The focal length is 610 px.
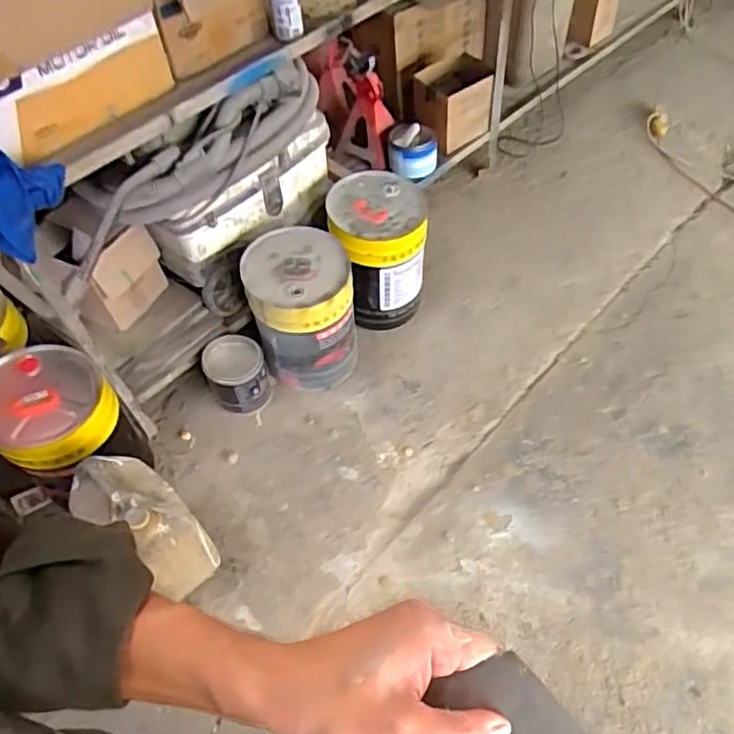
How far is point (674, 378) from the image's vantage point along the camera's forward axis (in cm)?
175.3

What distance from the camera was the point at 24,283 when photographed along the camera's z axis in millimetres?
1442

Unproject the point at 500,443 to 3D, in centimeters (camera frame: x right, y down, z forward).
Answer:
(38.1, 22.6, 169.9)

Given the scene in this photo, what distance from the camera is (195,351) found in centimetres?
169.6

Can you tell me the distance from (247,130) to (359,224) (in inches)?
13.23

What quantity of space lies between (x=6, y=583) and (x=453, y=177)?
7.173 feet

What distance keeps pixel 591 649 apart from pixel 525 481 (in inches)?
18.72

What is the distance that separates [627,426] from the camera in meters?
1.67

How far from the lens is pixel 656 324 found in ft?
6.22

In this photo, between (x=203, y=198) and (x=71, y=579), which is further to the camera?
(x=203, y=198)

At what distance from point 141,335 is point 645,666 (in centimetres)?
147.0

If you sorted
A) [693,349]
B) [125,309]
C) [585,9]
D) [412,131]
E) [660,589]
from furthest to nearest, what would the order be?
[585,9]
[412,131]
[693,349]
[125,309]
[660,589]

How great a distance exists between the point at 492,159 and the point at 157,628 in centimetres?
228.6

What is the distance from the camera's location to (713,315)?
1870mm

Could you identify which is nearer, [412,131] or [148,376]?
[148,376]

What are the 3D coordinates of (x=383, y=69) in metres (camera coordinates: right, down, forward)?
(0.065, -0.821, 1.989)

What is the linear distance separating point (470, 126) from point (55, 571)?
2.15 meters

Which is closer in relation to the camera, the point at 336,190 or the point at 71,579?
the point at 71,579

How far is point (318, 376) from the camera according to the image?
5.907ft

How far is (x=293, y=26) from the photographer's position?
141.6cm

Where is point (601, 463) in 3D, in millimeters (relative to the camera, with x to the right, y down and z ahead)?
(647, 268, 1607)

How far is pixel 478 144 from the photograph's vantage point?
7.436ft

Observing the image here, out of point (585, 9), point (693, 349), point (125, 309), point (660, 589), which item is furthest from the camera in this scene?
point (585, 9)
